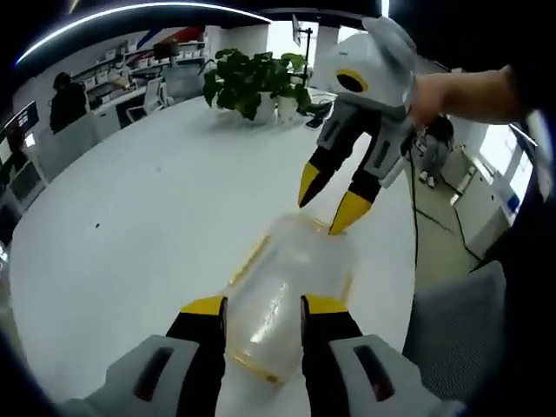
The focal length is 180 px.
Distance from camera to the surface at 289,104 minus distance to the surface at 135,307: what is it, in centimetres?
36.8 cm
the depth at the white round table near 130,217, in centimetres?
29.3 cm
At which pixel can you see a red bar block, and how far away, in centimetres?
I can't find the red bar block in this picture.
